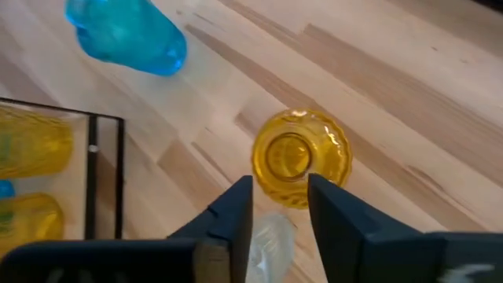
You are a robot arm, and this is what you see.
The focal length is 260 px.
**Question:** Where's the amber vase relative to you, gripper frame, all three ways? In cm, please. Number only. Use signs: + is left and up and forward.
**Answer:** -1.2, 0.3, 2.4

